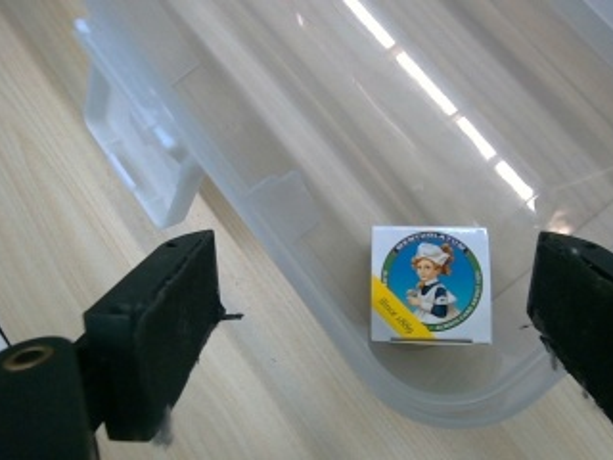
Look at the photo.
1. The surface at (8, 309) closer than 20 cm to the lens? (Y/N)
N
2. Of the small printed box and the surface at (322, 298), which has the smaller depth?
The small printed box
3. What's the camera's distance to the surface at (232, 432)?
~22 cm
